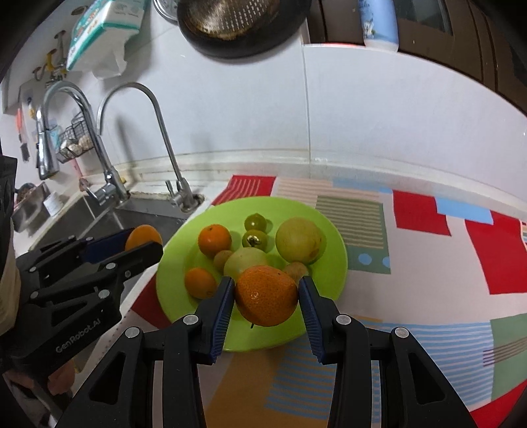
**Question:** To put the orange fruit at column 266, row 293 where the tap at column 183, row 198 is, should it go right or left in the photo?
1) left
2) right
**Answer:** 1

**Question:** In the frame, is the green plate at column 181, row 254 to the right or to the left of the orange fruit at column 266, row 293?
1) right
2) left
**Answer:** 2

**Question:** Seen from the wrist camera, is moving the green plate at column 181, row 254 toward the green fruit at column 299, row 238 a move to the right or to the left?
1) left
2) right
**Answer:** 2

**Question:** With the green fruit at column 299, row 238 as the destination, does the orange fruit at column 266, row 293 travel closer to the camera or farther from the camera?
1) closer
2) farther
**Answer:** 2

